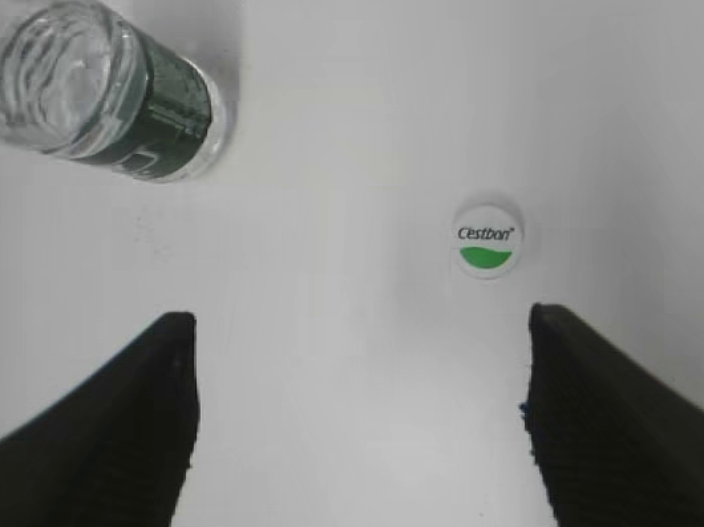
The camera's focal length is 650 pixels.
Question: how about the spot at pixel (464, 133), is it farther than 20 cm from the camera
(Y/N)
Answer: Y

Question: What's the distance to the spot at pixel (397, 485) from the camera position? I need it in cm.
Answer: approx. 29.9 cm

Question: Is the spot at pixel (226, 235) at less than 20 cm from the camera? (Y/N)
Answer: N

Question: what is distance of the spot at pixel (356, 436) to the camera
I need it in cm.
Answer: approx. 30.3 cm

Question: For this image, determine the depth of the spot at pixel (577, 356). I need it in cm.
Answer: approx. 9.8 cm

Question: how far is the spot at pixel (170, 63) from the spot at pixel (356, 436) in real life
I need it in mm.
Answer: approx. 181 mm

